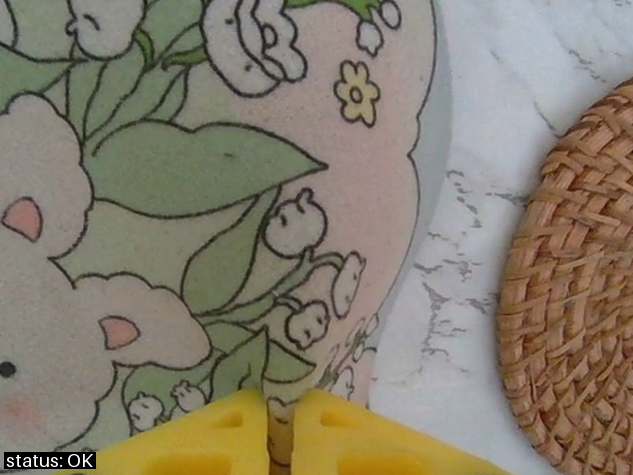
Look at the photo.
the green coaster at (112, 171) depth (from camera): 9.0 cm
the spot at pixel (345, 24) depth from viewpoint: 9.6 cm
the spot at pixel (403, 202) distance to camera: 10.5 cm
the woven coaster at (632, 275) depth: 12.8 cm
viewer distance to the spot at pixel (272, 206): 9.5 cm
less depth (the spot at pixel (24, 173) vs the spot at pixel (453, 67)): The spot at pixel (24, 173)
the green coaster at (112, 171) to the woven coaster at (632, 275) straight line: 11.4 cm
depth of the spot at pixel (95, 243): 9.2 cm
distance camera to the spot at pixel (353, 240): 10.1 cm
